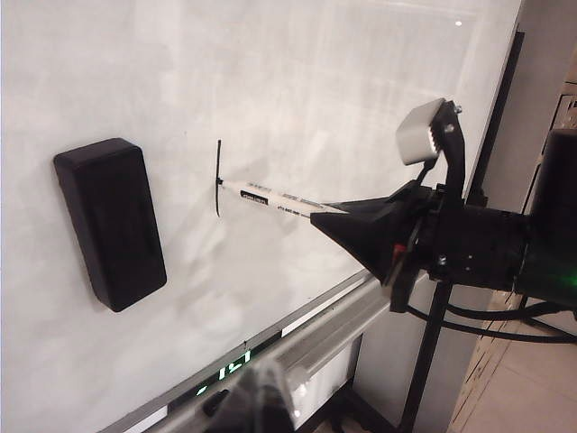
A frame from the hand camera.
Is the gripper's aim off the black eraser block located at (103, 179) by no more than 0.05 metres? Format: JSON
=> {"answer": false}
What's the approach distance from the fingertips to the black eraser block located at (103, 179), in metres? Format: JSON
=> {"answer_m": 0.181}
